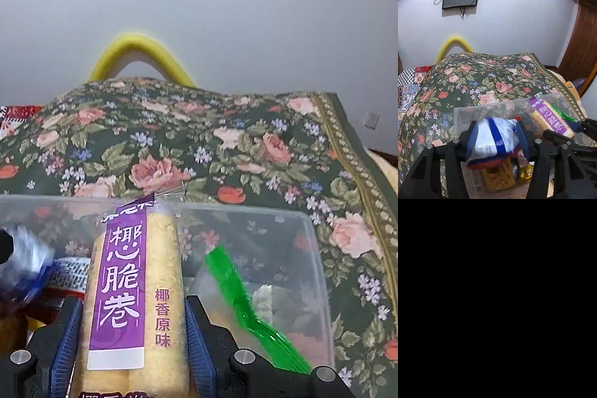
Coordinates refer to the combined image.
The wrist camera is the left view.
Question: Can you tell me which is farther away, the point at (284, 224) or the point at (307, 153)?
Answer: The point at (307, 153).

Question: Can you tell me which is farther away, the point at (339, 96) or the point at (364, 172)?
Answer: The point at (339, 96).

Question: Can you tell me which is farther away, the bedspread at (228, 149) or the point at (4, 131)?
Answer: The point at (4, 131).

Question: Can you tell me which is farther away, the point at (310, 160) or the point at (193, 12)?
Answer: The point at (193, 12).

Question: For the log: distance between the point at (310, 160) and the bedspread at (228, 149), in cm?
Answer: Around 11.1 cm.

